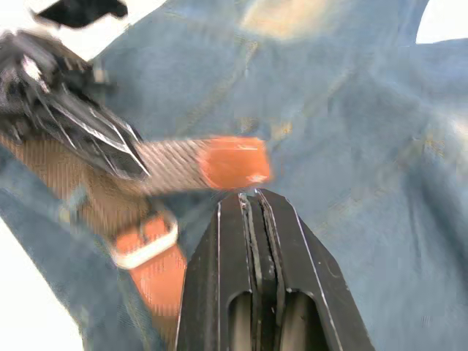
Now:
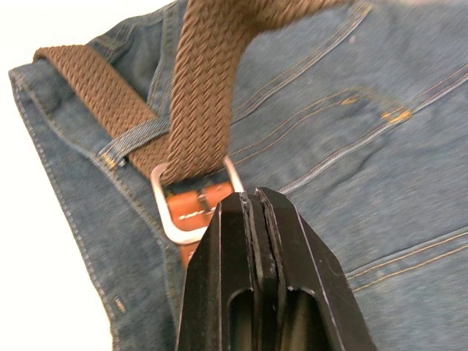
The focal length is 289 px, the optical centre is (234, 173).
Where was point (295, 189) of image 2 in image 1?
hidden
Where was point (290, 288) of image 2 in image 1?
on the gripper
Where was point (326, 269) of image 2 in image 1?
on the gripper
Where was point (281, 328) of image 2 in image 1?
on the gripper
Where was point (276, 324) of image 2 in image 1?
on the gripper
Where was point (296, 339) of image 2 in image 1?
on the gripper
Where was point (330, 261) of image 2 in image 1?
on the gripper
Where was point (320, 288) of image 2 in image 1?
on the gripper
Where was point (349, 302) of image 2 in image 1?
on the gripper
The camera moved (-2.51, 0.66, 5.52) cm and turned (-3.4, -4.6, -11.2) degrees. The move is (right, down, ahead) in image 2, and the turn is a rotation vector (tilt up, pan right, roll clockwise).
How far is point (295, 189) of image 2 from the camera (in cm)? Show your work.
Same point in image 1: hidden, so can't triangulate
Estimated depth ≈ 14.2 cm
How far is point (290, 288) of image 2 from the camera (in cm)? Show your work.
Same point in image 1: it moves with the camera, so can't triangulate
Estimated depth ≈ 5.6 cm
